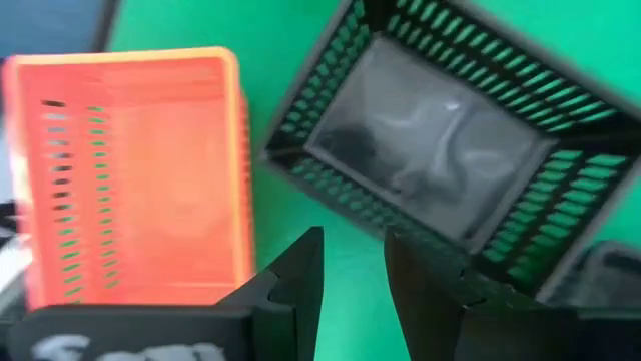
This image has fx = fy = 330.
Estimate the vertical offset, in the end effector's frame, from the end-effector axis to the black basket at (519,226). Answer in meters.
Shift 0.036m down.
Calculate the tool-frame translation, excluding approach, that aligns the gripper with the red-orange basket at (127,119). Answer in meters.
0.146m left and 0.018m up.
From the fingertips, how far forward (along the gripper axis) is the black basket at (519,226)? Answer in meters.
Around 0.077m forward.
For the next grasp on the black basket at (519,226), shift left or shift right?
right
